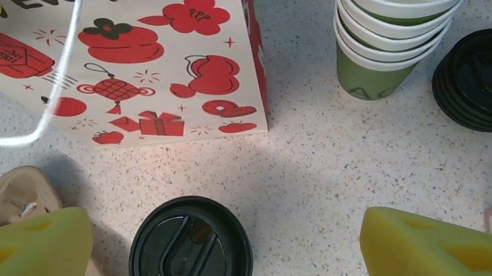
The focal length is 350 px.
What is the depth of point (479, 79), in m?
0.322
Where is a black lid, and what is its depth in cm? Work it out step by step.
Position in the image: (192, 254)
Edges: (131, 250), (251, 250)
Apparent size = 251 - 131 = 120 px
Real size: about 8.6 cm
Depth = focal length * real size / apparent size = 350 * 8.6 / 120 = 25.1 cm
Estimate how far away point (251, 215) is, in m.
0.353
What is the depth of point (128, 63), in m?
0.259
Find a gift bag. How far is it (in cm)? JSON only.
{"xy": [166, 68], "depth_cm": 26.4}
